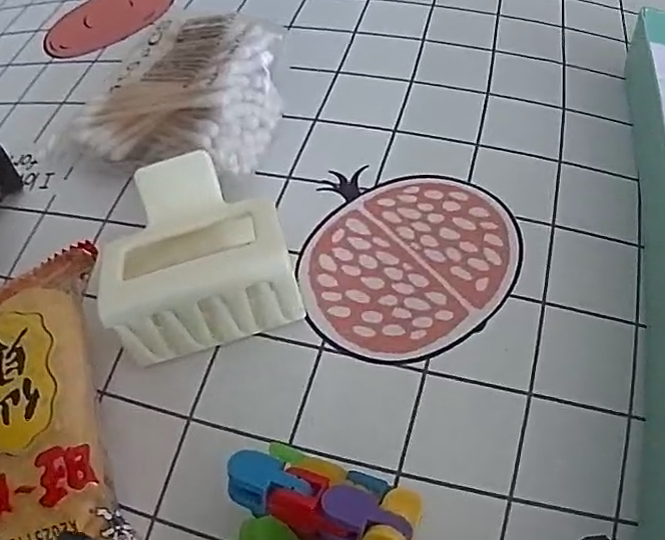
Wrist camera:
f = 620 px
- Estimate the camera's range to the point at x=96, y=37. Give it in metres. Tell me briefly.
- I'd estimate 0.273 m.
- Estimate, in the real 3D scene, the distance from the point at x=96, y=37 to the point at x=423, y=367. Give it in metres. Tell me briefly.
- approx 0.230 m
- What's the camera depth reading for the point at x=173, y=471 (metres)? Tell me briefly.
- The point at x=173, y=471 sits about 0.151 m away.
